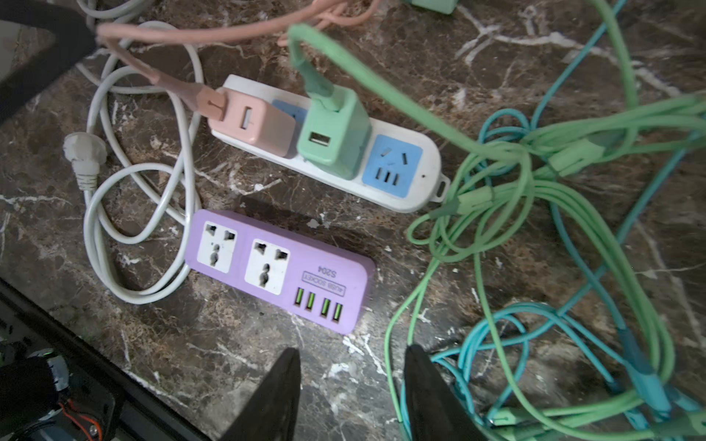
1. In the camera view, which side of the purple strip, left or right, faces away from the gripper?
Left.
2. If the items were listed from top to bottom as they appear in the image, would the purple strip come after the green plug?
Yes.
